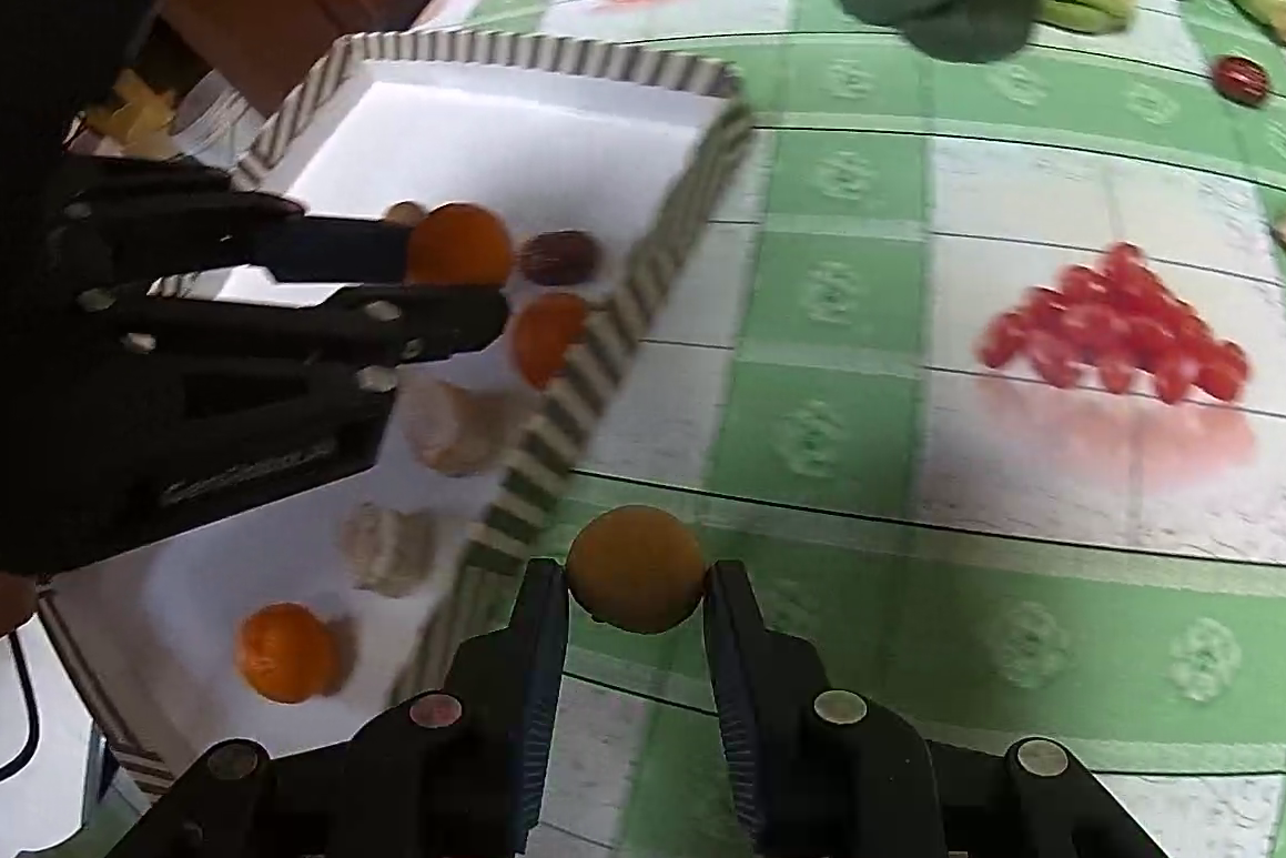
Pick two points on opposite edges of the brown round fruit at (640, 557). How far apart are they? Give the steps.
Physical span ≈ 2.3 cm
Endpoints: (615, 626), (658, 509)
Span in pixels = √((658 − 615)² + (626 − 509)²) = 125 px
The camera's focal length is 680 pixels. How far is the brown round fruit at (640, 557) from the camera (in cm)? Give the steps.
Distance from the camera = focal length × physical span / span in pixels = 680 × 2.3 / 125 = 12.5 cm
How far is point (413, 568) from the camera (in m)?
0.21
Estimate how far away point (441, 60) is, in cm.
28.4
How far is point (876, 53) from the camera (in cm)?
24.0
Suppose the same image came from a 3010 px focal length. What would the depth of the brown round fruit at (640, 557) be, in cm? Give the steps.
Distance from the camera = focal length × physical span / span in pixels = 3010 × 2.3 / 125 = 55.4 cm
